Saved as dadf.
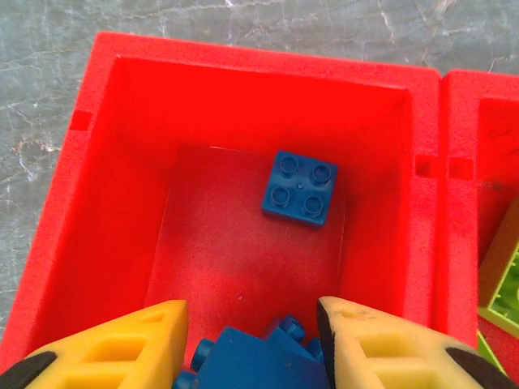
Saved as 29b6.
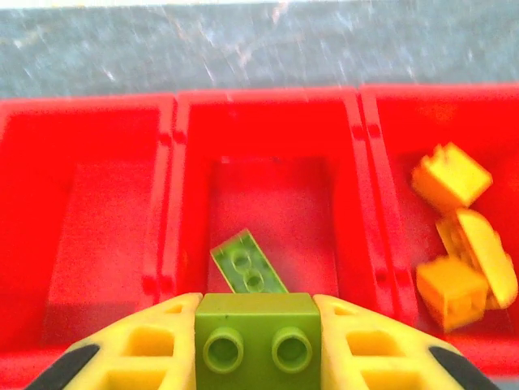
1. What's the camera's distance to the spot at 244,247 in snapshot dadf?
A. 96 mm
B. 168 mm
B
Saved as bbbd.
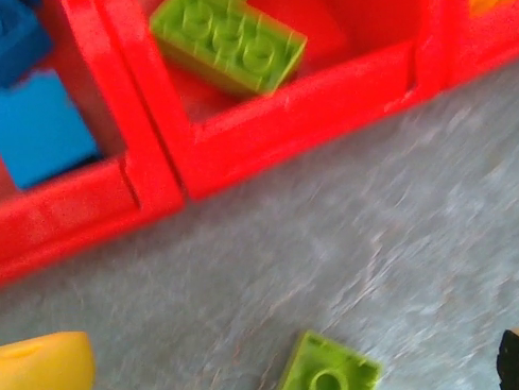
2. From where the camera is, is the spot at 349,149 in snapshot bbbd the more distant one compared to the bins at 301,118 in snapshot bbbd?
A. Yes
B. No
A
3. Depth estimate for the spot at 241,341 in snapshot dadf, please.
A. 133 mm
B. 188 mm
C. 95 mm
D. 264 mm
C
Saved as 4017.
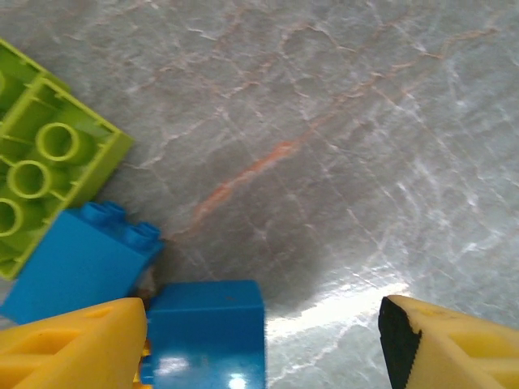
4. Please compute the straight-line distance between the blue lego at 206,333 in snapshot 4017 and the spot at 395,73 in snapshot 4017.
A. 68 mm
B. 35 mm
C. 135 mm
C
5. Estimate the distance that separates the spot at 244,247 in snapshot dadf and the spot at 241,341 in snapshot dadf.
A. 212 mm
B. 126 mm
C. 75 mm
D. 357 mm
C
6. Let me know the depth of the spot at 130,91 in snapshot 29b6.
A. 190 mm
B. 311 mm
B
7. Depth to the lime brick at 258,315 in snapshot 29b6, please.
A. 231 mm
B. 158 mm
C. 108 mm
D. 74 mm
D
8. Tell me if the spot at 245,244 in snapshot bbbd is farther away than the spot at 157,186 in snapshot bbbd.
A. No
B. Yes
B
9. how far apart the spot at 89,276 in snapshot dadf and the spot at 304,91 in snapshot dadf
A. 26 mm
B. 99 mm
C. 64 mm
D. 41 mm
B
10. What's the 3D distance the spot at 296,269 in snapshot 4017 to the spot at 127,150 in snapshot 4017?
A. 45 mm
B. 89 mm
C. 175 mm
B
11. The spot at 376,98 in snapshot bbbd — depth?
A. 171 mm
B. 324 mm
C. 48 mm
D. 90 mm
A
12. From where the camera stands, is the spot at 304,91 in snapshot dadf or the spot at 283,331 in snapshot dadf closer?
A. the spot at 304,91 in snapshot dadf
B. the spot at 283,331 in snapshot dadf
A
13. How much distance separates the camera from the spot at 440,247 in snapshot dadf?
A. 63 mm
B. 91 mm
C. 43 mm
B
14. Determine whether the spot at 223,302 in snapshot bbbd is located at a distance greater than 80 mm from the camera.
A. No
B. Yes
B
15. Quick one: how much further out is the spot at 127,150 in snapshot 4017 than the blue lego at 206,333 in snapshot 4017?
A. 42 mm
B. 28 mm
B
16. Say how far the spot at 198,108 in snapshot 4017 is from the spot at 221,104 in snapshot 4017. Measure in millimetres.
9 mm
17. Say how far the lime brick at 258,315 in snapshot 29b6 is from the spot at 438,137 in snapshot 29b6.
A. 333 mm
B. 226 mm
B
